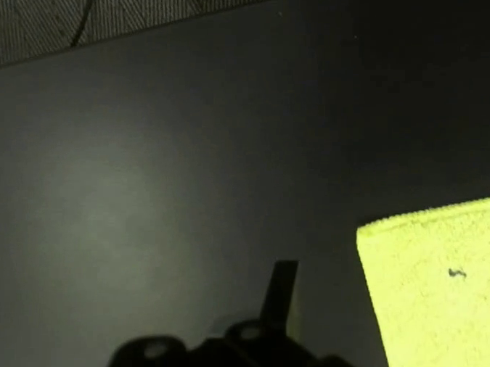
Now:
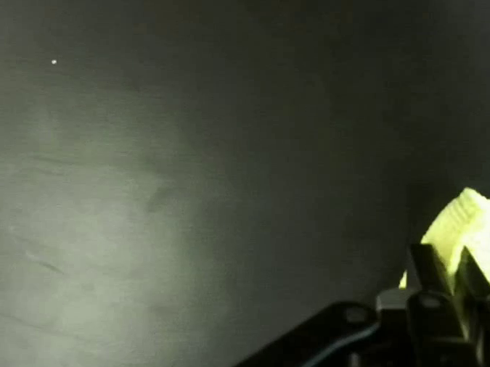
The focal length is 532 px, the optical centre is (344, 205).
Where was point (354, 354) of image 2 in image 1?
on the gripper
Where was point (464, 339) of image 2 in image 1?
on the gripper
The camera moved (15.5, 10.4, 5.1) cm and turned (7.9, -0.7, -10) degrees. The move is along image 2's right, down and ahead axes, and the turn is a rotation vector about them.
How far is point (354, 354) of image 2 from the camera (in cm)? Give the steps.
Match in image 1: it moves with the camera, so can't triangulate
Depth ≈ 11.4 cm
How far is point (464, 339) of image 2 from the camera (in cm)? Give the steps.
Match in image 1: it moves with the camera, so can't triangulate
Depth ≈ 10.6 cm
